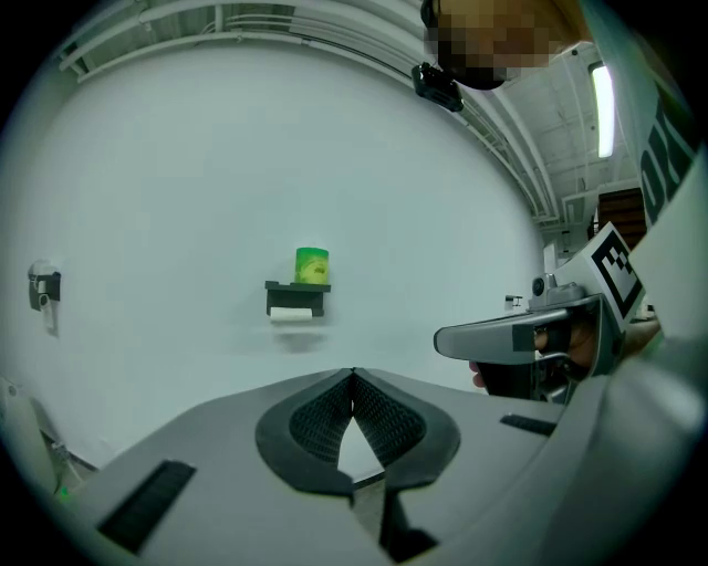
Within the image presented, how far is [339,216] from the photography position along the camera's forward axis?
57.2cm

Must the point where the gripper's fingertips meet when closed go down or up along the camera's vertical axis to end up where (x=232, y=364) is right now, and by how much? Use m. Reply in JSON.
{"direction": "down", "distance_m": 0.195}

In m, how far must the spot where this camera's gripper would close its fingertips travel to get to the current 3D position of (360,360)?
0.53

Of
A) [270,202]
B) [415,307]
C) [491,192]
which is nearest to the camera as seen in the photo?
[270,202]

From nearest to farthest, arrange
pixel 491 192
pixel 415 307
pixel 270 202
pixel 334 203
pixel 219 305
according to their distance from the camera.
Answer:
pixel 219 305 < pixel 270 202 < pixel 334 203 < pixel 415 307 < pixel 491 192

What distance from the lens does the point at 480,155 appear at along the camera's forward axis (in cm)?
124.2

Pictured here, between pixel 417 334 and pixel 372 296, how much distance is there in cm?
29.2

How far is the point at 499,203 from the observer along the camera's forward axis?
4.224 ft

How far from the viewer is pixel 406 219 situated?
70.4 centimetres

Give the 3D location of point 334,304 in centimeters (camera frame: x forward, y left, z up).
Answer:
(55.2, 6.8, -7.5)

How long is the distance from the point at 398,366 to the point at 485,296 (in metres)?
0.86

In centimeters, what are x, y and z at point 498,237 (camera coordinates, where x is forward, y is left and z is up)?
(119.5, -127.8, 40.3)

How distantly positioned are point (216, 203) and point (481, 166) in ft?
6.72

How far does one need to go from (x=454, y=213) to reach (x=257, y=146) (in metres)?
1.04

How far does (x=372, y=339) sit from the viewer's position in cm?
60.5

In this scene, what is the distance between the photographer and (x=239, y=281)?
1.423 ft

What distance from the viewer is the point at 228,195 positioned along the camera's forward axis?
0.42 metres

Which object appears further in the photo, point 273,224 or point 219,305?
point 273,224

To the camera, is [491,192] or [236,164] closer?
[236,164]

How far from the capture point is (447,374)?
2.604 ft

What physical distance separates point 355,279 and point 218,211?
0.50 m

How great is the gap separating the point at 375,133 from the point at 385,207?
0.43 metres

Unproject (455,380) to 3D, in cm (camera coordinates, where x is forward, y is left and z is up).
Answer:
(82.6, -59.9, -59.1)

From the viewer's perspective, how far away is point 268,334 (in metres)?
0.46

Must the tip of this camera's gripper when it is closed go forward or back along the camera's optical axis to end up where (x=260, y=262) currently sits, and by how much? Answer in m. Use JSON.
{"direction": "forward", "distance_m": 0.352}

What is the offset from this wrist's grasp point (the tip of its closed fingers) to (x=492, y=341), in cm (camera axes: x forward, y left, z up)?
(-1.9, -8.5, 1.3)
